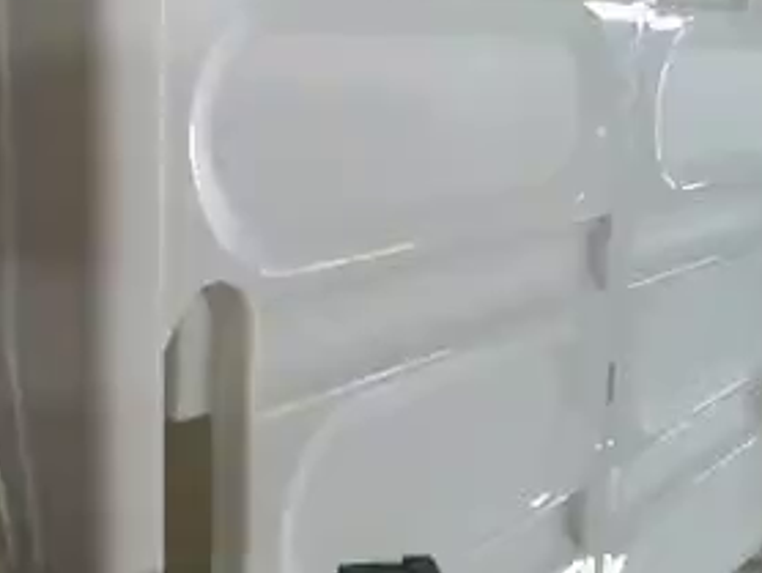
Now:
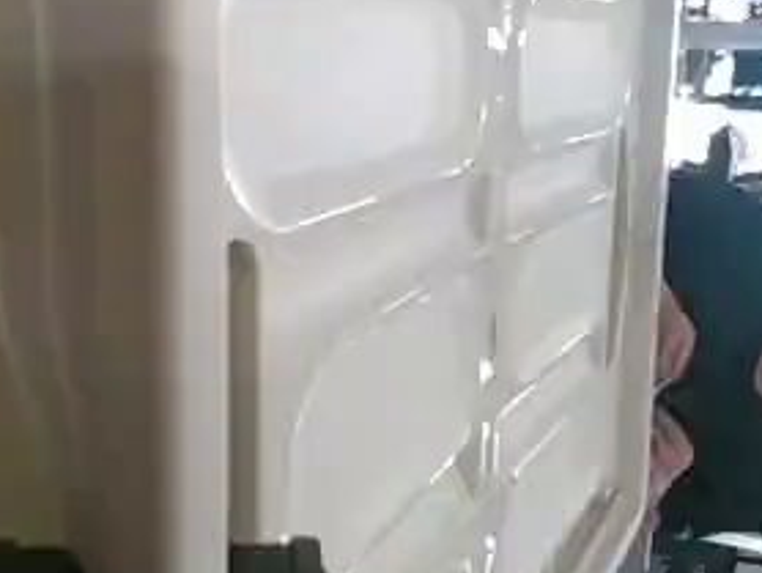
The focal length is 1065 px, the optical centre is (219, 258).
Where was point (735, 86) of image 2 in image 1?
out of view
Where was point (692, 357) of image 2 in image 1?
out of view
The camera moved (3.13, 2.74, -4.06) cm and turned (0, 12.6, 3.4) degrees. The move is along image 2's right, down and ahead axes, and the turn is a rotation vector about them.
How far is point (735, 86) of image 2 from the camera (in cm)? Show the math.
Match in image 1: out of view, so can't triangulate
Depth ≈ 611.9 cm
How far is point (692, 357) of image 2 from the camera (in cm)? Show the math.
Match in image 1: out of view, so can't triangulate
Depth ≈ 145.8 cm
